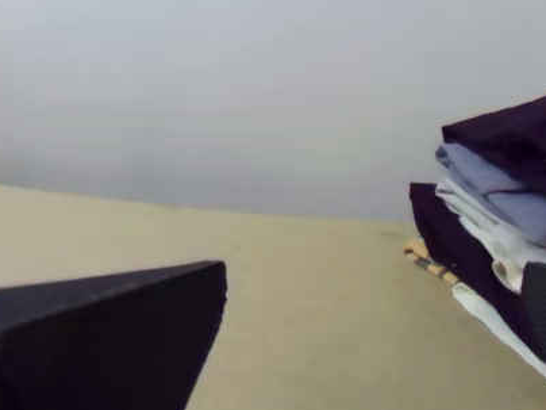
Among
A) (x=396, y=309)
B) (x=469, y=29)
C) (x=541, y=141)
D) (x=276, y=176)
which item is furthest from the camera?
(x=276, y=176)

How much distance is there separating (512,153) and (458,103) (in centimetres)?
27.0

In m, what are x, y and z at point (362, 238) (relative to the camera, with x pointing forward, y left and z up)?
(0.514, -0.100, -0.038)

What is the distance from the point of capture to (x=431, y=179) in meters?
0.614

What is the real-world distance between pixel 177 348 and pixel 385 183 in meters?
0.581

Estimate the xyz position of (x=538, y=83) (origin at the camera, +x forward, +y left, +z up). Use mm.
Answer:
(528, -348, 160)

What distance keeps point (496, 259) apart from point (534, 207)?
0.062m

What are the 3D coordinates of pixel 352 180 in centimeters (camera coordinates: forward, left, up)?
(65.1, -11.2, 3.4)

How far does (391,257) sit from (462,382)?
0.201 metres

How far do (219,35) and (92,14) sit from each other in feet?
0.817

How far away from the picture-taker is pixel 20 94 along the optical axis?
795 millimetres

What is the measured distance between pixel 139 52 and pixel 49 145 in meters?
0.275

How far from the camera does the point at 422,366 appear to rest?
0.296m

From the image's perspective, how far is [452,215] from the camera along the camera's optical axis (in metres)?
0.403

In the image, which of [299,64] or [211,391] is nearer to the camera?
[211,391]

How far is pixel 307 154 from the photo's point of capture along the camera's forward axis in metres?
0.660

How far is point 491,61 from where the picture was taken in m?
0.540

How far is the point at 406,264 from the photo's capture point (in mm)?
447

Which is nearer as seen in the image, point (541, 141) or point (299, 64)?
point (541, 141)

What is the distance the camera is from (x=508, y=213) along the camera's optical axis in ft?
1.056

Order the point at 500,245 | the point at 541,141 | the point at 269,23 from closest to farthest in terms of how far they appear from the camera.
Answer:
the point at 541,141 → the point at 500,245 → the point at 269,23

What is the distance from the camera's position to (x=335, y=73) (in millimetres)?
612

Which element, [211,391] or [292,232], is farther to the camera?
[292,232]
